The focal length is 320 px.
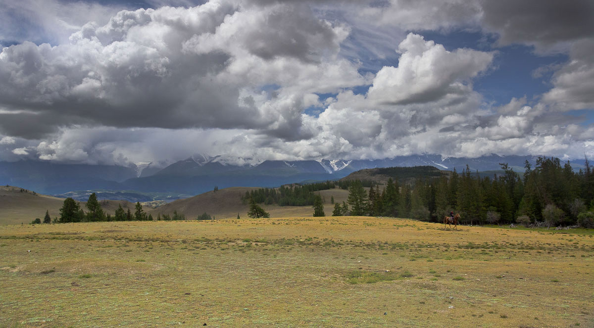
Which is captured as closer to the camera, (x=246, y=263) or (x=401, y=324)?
(x=401, y=324)

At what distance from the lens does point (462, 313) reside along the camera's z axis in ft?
40.7

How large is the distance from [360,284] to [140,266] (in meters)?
13.7

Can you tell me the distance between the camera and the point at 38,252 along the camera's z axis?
2656 cm

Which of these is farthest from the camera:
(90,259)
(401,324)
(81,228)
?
(81,228)

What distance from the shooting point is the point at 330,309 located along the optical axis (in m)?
13.0

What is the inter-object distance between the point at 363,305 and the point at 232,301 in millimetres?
5592

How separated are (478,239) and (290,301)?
34.4 metres

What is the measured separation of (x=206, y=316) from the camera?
39.2 feet

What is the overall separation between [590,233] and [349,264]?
61352mm

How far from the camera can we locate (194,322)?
36.9 feet

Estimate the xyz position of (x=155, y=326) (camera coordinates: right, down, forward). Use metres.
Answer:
(-4.70, 5.40, 10.71)

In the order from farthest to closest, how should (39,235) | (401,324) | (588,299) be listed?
(39,235) → (588,299) → (401,324)

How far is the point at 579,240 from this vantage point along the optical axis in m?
40.8

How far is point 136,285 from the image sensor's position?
53.5ft

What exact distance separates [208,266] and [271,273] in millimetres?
4740

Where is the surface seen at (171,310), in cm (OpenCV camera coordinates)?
(-485, 567, 1250)

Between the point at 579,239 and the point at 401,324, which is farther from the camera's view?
the point at 579,239

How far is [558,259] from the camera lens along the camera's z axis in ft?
84.4

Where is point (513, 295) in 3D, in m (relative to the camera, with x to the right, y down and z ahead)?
(9.88, 6.02, 14.77)

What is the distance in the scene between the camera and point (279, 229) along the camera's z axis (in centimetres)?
5031

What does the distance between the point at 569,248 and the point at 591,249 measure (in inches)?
80.2
